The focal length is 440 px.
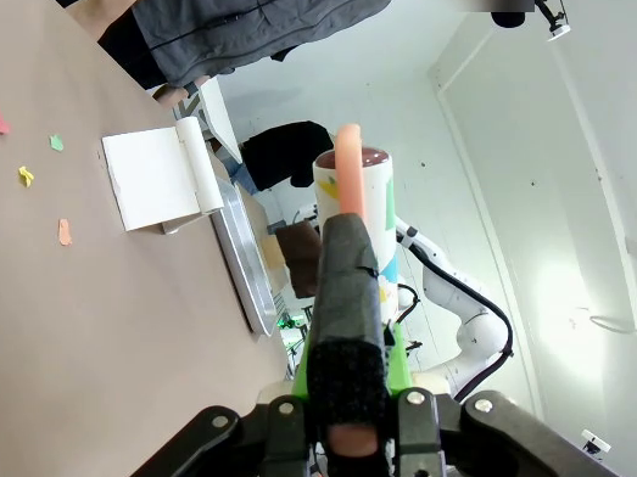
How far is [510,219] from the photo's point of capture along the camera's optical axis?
11.735 ft

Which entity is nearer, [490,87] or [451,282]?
[451,282]

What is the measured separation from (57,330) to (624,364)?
121.08 inches

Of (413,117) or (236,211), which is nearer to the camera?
(236,211)

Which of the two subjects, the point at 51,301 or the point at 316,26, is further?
the point at 316,26

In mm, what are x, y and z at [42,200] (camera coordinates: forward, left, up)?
(272, 198, 28)

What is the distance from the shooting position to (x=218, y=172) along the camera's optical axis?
1.136 metres

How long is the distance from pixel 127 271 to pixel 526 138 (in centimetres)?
312.5

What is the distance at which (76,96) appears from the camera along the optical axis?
1.210 feet

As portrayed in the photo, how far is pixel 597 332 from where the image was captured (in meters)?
2.576

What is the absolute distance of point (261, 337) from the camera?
94.0 cm

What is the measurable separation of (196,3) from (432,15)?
3025mm

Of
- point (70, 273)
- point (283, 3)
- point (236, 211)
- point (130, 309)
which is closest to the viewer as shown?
point (70, 273)

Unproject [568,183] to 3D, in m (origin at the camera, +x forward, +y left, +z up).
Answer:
(2.535, -1.624, 0.363)

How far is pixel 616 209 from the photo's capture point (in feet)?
6.846

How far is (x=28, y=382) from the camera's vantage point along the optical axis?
0.650ft

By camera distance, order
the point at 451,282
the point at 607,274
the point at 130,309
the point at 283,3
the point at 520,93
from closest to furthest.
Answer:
the point at 130,309 < the point at 283,3 < the point at 451,282 < the point at 607,274 < the point at 520,93

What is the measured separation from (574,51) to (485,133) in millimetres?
1537

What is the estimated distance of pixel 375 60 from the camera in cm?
373.0

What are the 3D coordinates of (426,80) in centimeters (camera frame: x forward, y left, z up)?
(427.8, -112.2, 164.0)

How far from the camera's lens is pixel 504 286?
13.275 ft

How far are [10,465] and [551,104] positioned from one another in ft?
9.704

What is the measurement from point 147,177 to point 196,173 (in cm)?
5.3
